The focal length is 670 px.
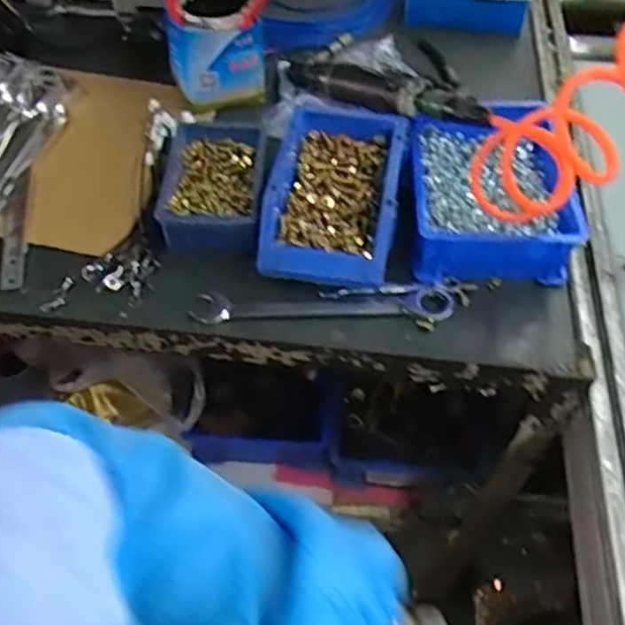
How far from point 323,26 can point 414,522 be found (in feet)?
2.24

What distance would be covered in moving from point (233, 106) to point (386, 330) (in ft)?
1.18

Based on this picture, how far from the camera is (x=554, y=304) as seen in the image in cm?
61.0

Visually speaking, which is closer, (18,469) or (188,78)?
(18,469)

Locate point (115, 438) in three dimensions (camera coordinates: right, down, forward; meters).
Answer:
(-0.099, 0.063, 0.334)

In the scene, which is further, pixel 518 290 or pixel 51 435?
pixel 518 290

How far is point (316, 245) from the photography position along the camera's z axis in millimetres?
604

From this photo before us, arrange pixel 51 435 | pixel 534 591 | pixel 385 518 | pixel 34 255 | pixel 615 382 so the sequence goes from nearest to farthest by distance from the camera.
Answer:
pixel 51 435 → pixel 615 382 → pixel 34 255 → pixel 385 518 → pixel 534 591

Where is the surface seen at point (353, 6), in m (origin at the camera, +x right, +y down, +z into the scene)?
(0.056, -0.424, 0.921)

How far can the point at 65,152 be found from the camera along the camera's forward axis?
72.5 centimetres

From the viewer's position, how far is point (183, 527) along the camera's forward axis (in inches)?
12.53

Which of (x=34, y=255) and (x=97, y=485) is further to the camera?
(x=34, y=255)

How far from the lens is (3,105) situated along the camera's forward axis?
737 mm

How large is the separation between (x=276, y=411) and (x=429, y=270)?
1.232 feet

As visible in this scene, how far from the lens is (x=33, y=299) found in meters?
0.62

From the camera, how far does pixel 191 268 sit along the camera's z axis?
2.126ft

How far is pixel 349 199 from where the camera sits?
0.64 meters

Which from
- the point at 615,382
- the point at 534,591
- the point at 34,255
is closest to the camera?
the point at 615,382

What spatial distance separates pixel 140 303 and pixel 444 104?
33.9cm

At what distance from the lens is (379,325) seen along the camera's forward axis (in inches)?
23.38

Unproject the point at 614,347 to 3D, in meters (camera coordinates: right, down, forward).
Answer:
(0.269, 0.031, 0.594)

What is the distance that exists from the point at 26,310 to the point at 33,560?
0.41m

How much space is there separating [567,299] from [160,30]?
548 millimetres
